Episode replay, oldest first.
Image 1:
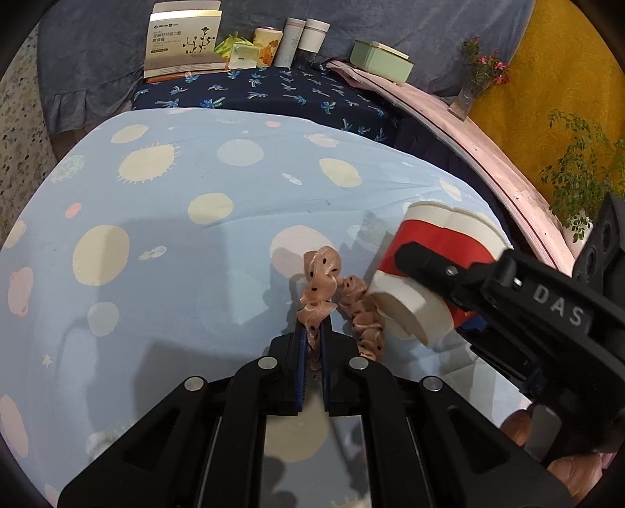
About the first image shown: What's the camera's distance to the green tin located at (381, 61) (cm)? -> 57.0 centimeters
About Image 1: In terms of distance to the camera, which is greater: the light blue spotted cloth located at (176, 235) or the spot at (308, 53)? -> the spot at (308, 53)
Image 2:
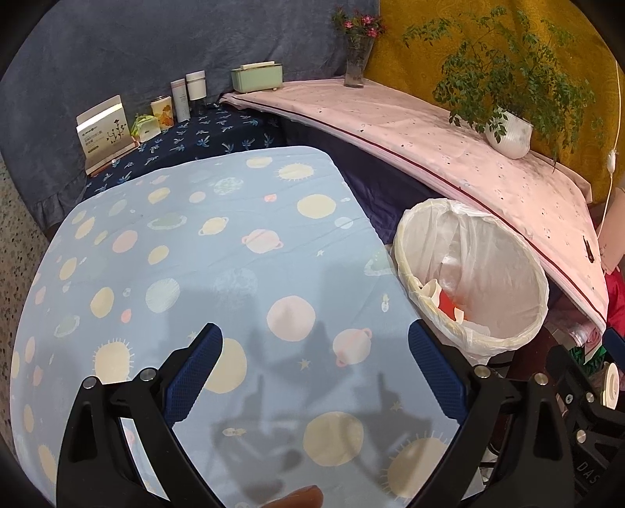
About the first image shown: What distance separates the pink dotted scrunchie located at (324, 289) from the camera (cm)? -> 12.0 centimeters
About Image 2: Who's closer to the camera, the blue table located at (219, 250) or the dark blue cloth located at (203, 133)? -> the blue table
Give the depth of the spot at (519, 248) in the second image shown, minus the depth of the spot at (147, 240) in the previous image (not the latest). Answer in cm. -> 14.4 centimeters
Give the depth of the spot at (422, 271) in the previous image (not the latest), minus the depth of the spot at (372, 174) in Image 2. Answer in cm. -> -55.2 centimeters
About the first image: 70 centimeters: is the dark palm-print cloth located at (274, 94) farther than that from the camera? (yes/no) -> no
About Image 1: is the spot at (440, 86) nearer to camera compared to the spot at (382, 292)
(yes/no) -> no
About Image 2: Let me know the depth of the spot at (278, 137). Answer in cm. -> 80.2 centimeters
